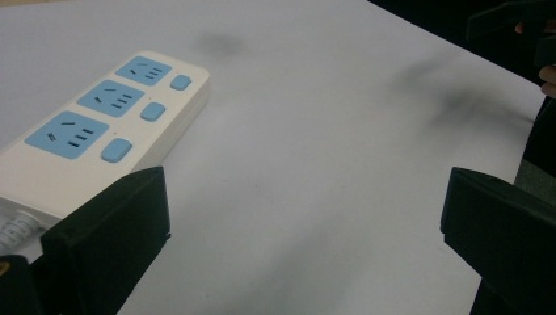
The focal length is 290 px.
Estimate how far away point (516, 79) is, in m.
0.469
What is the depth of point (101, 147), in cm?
18.1
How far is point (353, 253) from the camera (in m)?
0.205
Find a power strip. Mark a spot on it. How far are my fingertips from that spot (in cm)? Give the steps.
Where the fingertips would meet: at (302, 176), depth ≈ 11.4 cm
Power strip: at (99, 127), depth ≈ 19.0 cm
Ahead = object depth − fingertip depth = 19.0 − 11.4 = 7.6 cm
Right of the fingertips ≈ -13.0 cm
Down from the fingertips ≈ -2.7 cm
Distance = √(ahead² + right² + down²) = √(7.6² + (-13.0)² + (-2.7)²) = 15.3 cm
